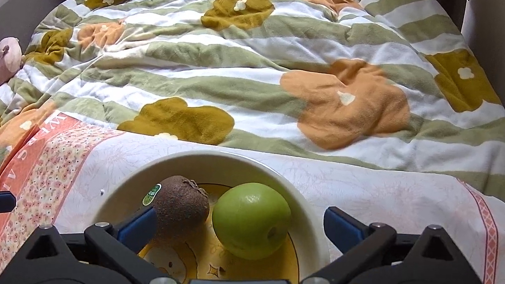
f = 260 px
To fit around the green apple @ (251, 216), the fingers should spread 0.052 meters.
